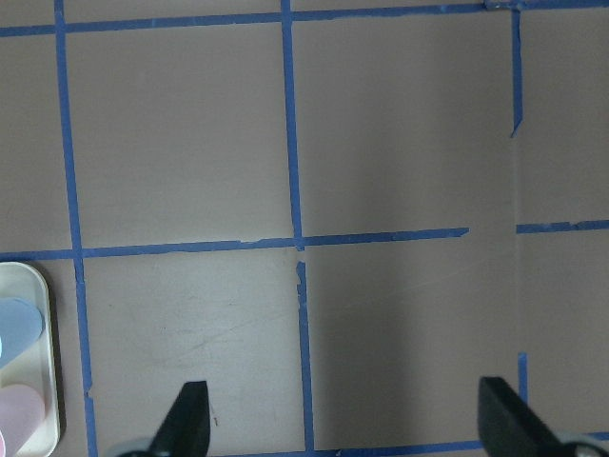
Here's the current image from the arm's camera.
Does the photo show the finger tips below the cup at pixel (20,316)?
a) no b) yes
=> b
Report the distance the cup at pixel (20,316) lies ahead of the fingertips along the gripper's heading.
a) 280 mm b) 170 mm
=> a
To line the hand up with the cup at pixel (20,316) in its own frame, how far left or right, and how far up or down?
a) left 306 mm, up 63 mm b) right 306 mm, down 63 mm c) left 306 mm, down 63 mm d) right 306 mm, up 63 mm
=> c
